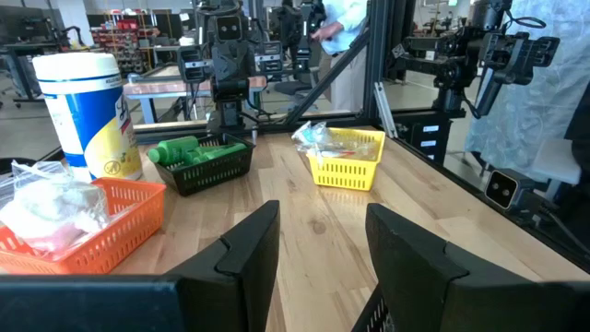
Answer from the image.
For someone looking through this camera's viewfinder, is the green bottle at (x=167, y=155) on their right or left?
Left.
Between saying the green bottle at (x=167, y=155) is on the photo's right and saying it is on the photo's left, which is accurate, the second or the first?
The second.
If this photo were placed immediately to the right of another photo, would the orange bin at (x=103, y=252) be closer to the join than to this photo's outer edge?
Yes.
